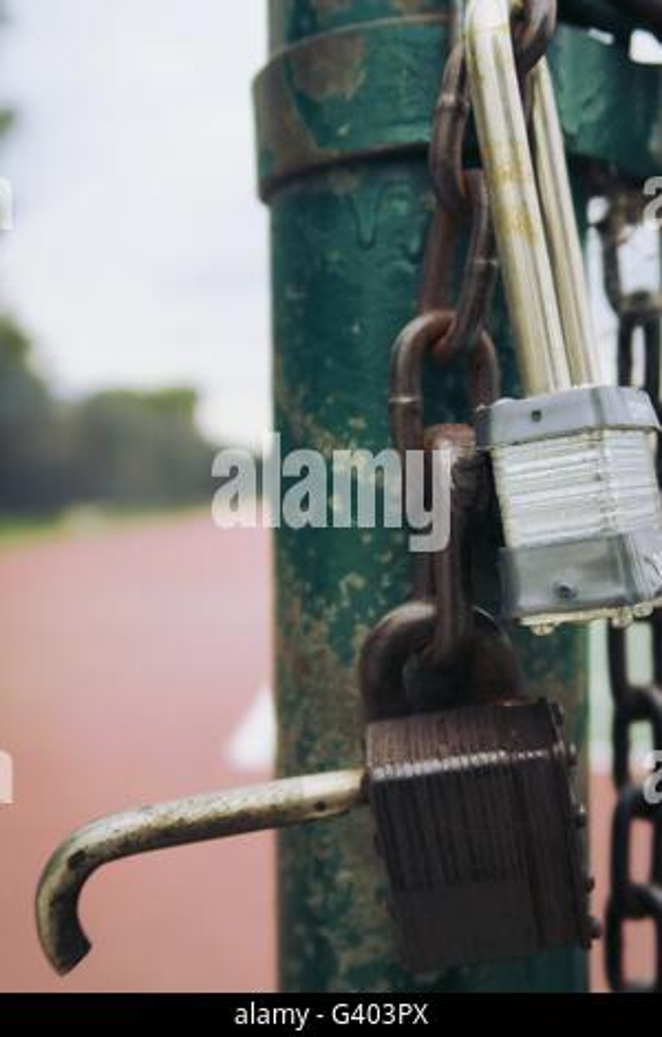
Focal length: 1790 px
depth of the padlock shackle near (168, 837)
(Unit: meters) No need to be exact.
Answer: 0.32m
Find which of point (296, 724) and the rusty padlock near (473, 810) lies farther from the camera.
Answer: point (296, 724)
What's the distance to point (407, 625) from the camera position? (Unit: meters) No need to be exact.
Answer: 0.34m
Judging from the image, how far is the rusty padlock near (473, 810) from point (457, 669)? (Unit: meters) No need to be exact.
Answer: 0.03m
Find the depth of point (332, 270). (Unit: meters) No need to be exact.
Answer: 0.36m
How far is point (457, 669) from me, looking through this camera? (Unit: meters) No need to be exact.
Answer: 0.34m
